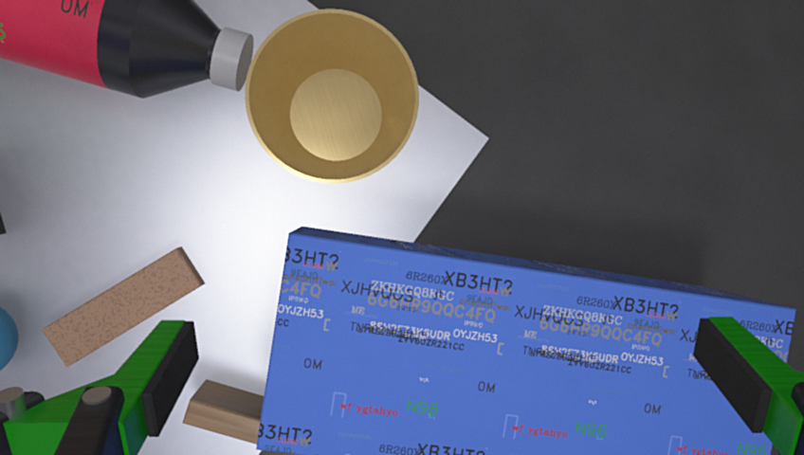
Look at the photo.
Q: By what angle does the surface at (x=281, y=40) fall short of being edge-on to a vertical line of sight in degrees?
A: 7
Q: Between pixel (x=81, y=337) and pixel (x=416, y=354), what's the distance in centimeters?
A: 19.0
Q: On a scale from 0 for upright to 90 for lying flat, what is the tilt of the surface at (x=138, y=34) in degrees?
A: 56
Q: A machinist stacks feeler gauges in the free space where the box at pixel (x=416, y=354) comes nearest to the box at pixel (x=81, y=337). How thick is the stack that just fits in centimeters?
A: 4.9
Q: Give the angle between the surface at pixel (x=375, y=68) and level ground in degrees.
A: 76
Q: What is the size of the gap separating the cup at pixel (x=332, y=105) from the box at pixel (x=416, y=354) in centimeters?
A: 2.5
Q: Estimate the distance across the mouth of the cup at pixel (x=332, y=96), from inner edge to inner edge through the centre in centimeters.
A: 7.8
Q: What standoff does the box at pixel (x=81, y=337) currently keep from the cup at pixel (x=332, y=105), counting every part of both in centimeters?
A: 8.3
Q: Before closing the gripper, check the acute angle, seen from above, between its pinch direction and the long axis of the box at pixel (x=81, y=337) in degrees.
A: 31
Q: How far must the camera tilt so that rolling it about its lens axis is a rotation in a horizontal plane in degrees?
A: 5
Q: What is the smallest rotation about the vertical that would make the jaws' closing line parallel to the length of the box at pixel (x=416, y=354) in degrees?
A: 9
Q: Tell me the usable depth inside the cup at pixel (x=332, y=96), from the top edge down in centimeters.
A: 6.3
